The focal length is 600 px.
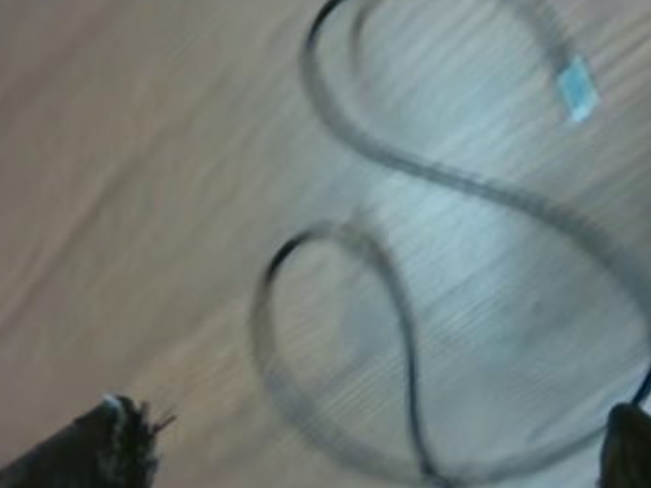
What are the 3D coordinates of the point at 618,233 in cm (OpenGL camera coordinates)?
(16.0, 0.5, -31.1)

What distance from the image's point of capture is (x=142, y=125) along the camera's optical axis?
1.331ft

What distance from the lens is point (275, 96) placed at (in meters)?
0.369

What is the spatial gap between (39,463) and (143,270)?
357 mm

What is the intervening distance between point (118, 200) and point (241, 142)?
0.102 m

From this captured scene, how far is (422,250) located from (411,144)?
2.48 inches

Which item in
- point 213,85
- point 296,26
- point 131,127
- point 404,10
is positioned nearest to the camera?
point 404,10

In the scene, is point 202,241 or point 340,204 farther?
point 202,241

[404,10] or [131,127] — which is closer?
[404,10]

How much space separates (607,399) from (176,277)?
0.280 metres

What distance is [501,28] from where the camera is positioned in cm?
31.7

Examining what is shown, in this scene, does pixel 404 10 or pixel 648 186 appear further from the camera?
pixel 404 10

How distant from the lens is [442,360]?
1.167ft

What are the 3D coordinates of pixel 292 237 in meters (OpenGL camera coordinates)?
(-0.020, 0.004, -0.379)

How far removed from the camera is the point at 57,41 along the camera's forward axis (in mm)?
420

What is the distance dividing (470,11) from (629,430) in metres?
0.288

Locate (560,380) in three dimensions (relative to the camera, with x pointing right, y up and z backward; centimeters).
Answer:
(13.5, -7.8, -33.3)

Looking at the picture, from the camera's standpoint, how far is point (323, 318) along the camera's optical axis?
37.9 centimetres

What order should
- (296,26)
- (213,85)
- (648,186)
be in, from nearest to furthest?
(648,186) < (296,26) < (213,85)

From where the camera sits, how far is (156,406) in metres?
0.432

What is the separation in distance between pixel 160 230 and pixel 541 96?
0.259 metres

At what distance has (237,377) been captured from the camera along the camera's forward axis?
0.406 meters

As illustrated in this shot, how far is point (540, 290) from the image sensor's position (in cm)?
33.0
